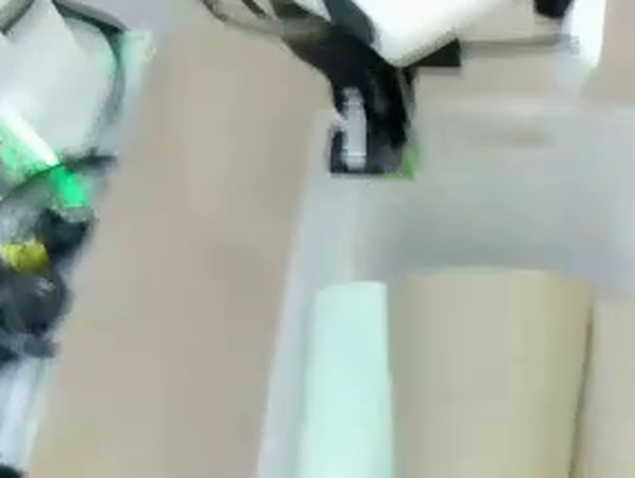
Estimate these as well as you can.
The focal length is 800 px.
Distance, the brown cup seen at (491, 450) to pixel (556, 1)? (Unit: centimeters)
My estimate is 18.2 centimeters.

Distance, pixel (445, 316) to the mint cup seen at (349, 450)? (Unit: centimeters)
My estimate is 9.2 centimeters.

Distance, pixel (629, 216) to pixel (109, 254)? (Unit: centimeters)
My estimate is 35.2 centimeters.

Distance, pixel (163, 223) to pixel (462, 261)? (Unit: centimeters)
My estimate is 21.3 centimeters.

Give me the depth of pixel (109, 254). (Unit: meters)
0.565 meters from the camera.

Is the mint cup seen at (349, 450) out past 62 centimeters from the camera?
No

